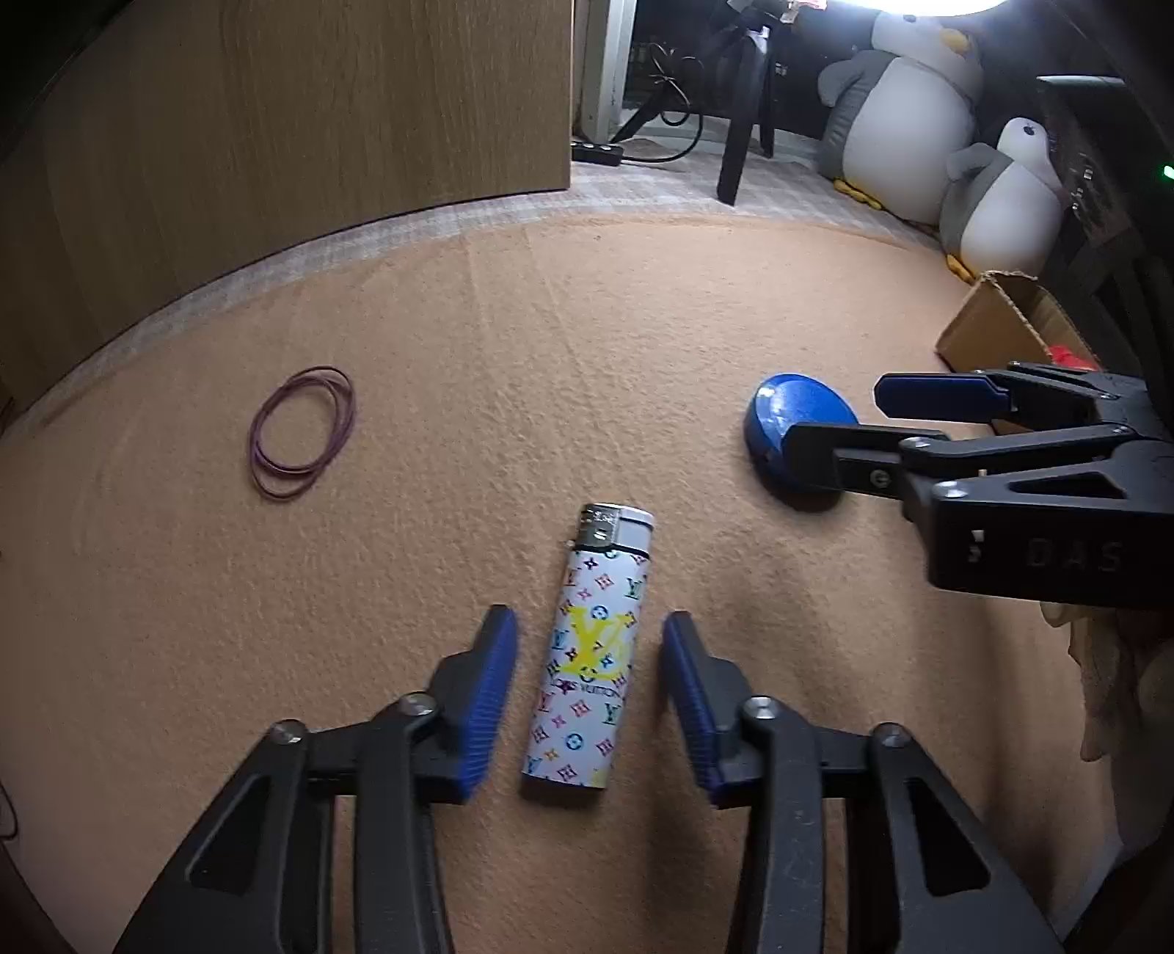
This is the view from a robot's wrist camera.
Prompt: Rotate the picture so its left edge becomes the top. Is the patterned lighter now below or above the round blue plastic lid?
Response: above

Prompt: Would swinging the camera right bring the round blue plastic lid closer to the middle of the image?
Response: yes

